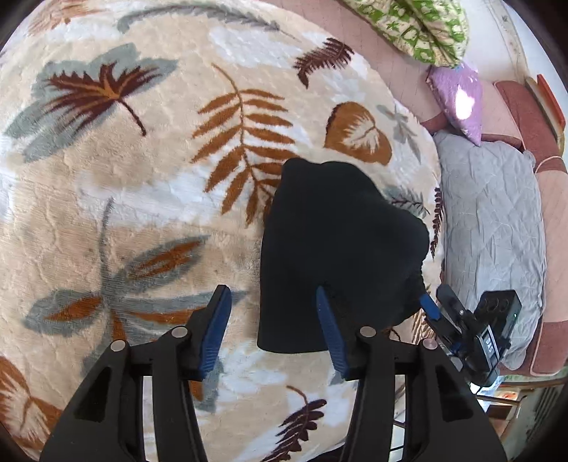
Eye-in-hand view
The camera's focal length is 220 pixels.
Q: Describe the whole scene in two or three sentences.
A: A dark grey cloth lies bunched up on a cream surface covered in brown, rust and grey leaf prints. At the upper right there is a green-and-white patterned fabric, a small purple cushion and a light grey quilted cover. The black gripper's fingers reach in from the bottom of the view.
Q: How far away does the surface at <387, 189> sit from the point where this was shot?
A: 27.7 centimeters
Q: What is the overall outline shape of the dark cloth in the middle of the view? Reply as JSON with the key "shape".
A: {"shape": "irregular"}
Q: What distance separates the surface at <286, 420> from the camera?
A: 15.4 centimeters
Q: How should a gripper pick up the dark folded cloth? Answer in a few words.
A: Pinch a raised fold and lift gently.
